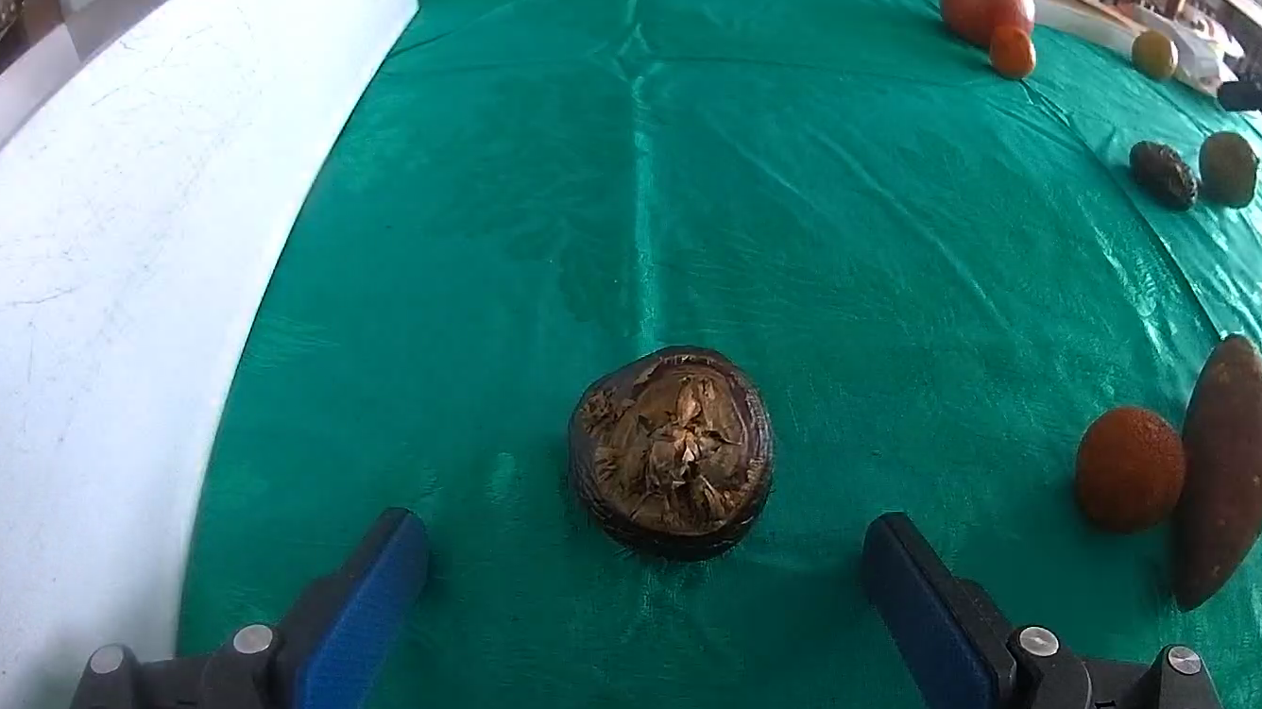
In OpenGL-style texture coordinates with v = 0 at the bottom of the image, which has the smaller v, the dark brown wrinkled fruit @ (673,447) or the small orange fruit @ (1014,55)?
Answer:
The dark brown wrinkled fruit
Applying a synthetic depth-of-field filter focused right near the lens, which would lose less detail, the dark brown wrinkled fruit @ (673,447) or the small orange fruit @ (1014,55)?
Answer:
The dark brown wrinkled fruit
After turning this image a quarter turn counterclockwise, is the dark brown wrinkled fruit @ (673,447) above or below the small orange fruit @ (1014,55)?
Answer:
Below
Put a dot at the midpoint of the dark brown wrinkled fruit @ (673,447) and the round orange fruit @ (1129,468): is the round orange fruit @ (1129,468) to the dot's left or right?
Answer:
Right
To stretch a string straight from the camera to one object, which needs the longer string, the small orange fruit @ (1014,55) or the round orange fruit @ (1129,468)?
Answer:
The small orange fruit
